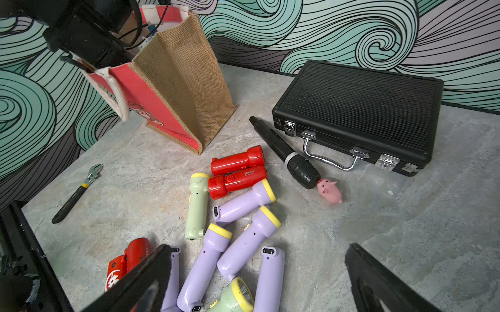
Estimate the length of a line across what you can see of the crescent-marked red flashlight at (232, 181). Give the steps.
Physical size ≈ 12.2 cm
Edge pixels: (209, 190), (265, 169)
Apparent size = √((265 - 209)² + (190 - 169)²) = 60 px
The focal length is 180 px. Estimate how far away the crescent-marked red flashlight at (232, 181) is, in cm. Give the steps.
Depth = focal length · physical size / apparent size = 180 · 12.2 / 60 = 36.6 cm
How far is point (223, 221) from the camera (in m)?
0.338
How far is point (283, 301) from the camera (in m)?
0.274
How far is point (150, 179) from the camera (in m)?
0.449
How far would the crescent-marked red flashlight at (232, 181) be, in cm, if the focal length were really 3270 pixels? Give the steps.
Depth = focal length · physical size / apparent size = 3270 · 12.2 / 60 = 664.9 cm
